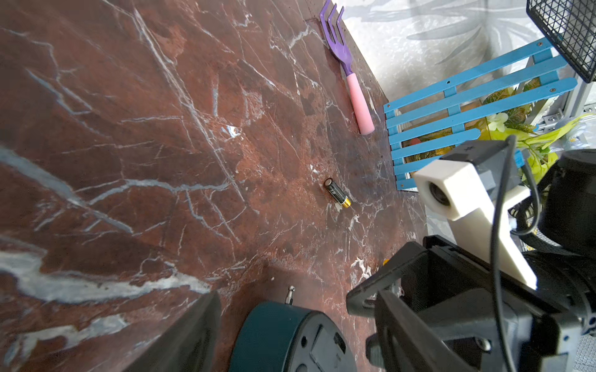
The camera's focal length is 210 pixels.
* **less depth (point 378,259 vs point 120,93):** Point 120,93.
* **extra camera distance point 351,119 compared to point 215,245:** 0.22 metres.
* **point 268,60 camera distance:** 0.23 metres.
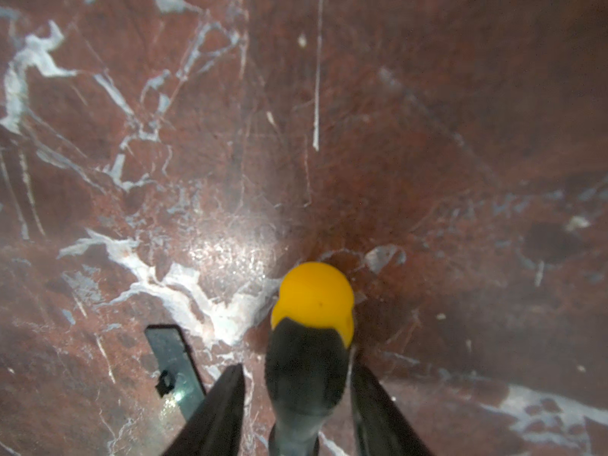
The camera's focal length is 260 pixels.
* **point 175,364 camera distance:** 0.11 metres.
